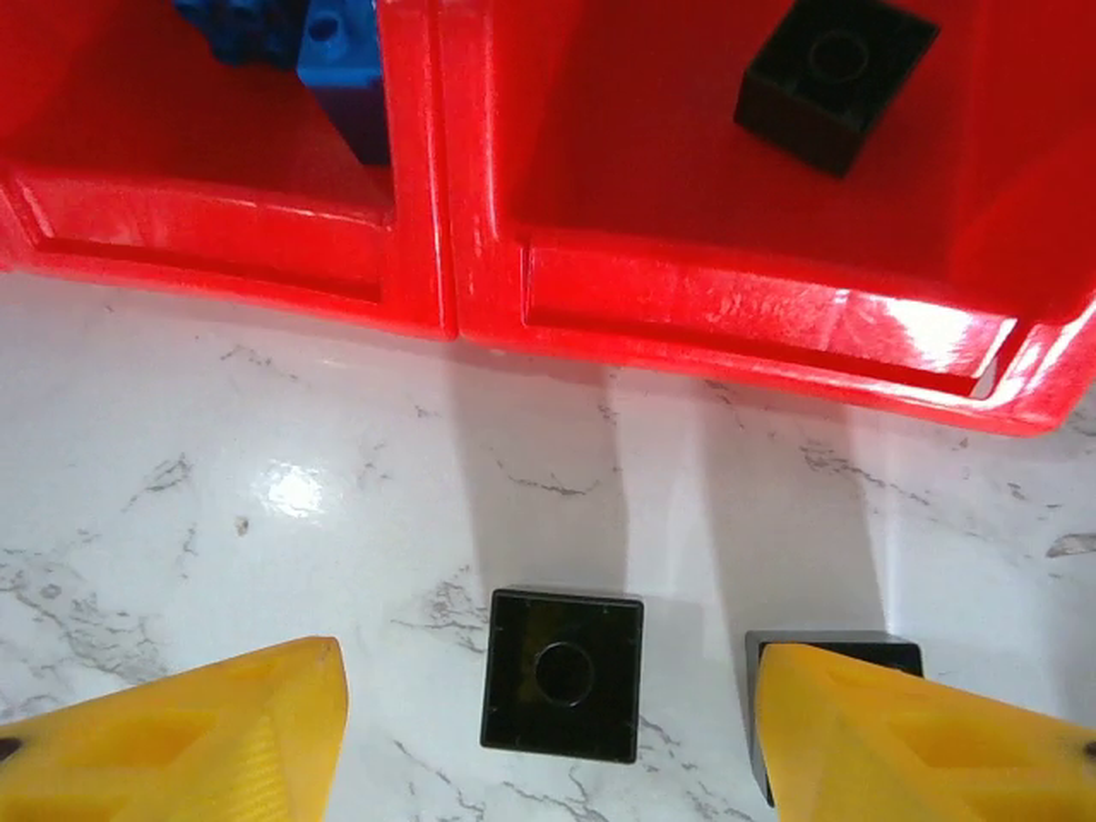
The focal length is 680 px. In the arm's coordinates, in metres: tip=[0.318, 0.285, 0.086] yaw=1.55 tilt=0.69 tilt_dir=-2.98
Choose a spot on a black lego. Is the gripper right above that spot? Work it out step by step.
Black lego: pixel (564, 673)
Spot straight below the gripper: (586, 647)
Error right in the image ~ -0.005 m
Error up in the image ~ -0.006 m
Image right, in the arm's axes = (cos(yaw), sin(yaw)) = (cos(1.55), sin(1.55)) = (0.021, 1.000)
Image up, in the arm's axes = (-sin(yaw), cos(yaw)) = (-1.000, 0.021)
Move = error right * image right + error up * image up = -0.005 * (0.021, 1.000) + (-0.006) * (-1.000, 0.021) = (0.006, -0.005) m
Goal = tip + move = (0.318, 0.285) + (0.006, -0.005) = (0.324, 0.280) m
Distance to move = sqrt(0.006**2 + (-0.005)**2) = 0.008 m
Lined up (within 0.02 m)? 0.008 < 0.02, so yes
